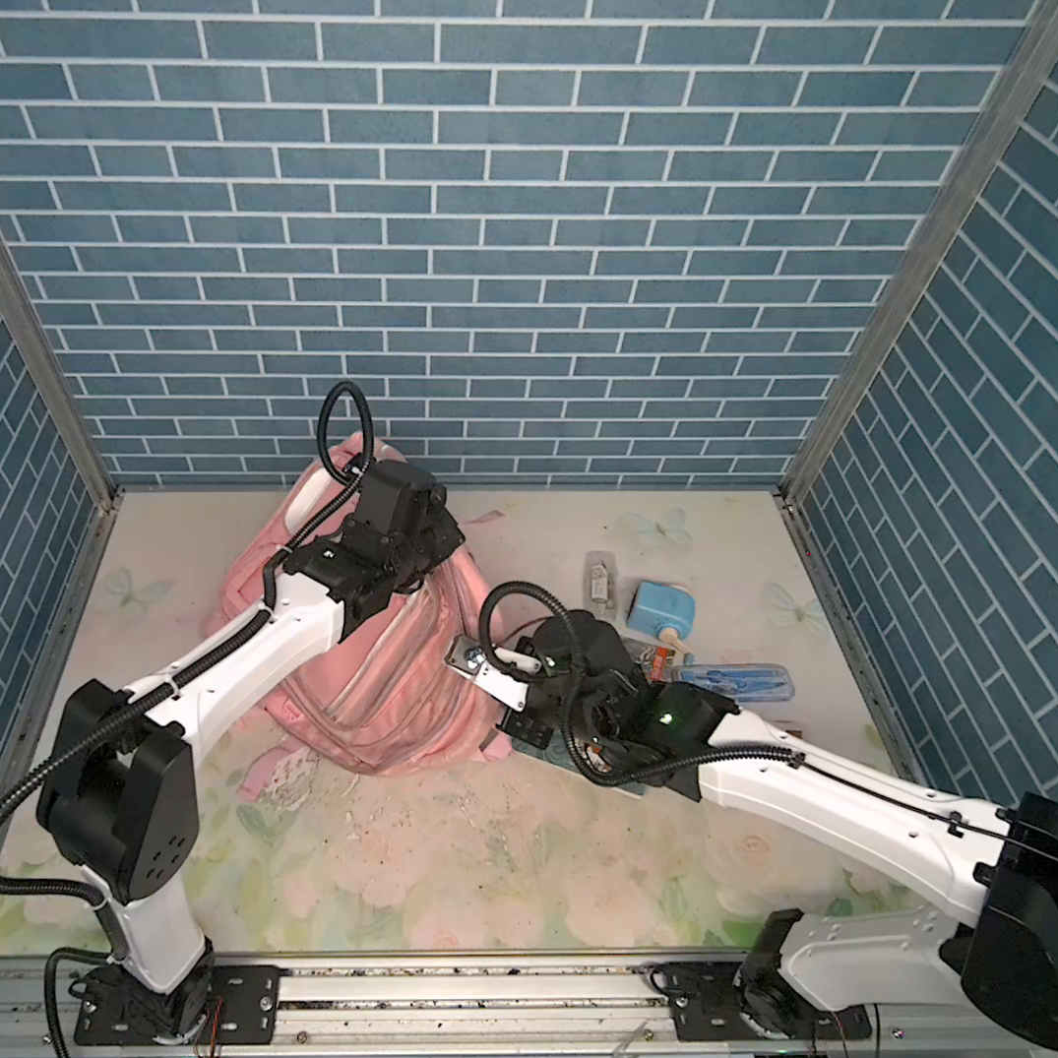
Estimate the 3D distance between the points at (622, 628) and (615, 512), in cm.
24.4
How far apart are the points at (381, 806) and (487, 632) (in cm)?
37.7
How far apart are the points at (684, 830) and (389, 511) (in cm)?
55.9
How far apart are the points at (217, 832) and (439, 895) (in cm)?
27.6
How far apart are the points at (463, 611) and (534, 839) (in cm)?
29.6
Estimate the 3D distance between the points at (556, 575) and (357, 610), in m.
0.57
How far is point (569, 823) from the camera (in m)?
0.88
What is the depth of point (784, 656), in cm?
104.2
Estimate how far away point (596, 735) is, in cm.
62.4
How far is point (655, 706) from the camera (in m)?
0.59
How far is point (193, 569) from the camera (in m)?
1.13
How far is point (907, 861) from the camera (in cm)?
45.8
